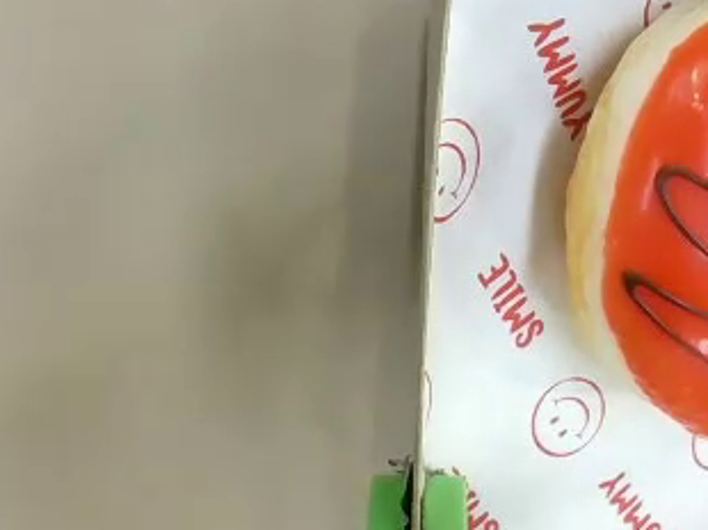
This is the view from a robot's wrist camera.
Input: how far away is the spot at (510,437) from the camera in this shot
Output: roughly 6.5 inches
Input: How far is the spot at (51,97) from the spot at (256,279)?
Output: roughly 5.1 inches
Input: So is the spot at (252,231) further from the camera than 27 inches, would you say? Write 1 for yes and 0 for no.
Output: 0
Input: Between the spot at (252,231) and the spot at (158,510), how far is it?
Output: roughly 5.6 inches
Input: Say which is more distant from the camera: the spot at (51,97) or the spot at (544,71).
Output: the spot at (51,97)
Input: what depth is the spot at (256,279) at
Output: roughly 15.3 inches
